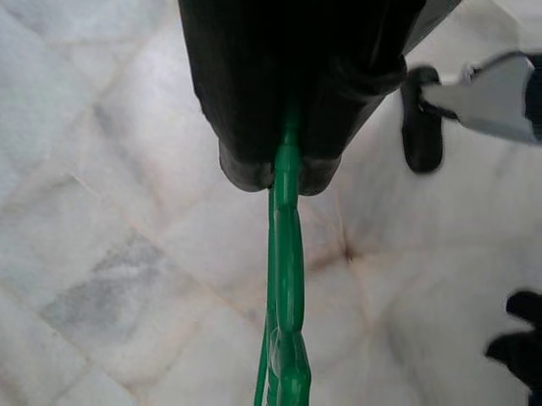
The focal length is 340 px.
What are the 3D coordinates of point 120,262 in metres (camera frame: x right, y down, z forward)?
(-0.278, 0.098, 0.629)

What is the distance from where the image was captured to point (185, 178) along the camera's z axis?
619 millimetres

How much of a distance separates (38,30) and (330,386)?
2.773 feet

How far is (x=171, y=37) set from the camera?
1.993 ft

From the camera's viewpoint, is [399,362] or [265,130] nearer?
[265,130]

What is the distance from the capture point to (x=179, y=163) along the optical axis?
24.33 inches

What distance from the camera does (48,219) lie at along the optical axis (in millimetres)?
626

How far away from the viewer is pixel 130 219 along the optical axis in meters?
0.62

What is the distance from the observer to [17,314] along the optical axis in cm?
63.7

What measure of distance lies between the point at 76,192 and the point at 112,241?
0.366 feet

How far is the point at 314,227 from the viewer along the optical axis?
61.8 cm

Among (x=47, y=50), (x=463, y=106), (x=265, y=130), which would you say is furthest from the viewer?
(x=47, y=50)

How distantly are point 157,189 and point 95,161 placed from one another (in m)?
0.13

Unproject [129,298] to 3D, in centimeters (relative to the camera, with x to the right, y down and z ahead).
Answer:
(-26.2, 16.5, 63.2)

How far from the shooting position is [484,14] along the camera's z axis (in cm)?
59.9

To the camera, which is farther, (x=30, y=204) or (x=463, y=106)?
(x=30, y=204)

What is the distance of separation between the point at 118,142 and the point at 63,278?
0.28m

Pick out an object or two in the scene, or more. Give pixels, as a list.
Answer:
- green hanger [286,287]
